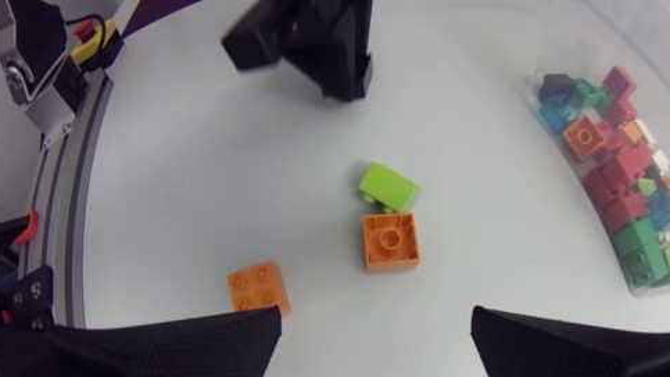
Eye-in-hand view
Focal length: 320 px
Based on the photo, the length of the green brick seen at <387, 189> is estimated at 34 millimetres.
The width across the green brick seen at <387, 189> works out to 20 millimetres.
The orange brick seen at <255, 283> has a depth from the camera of 178 millimetres.
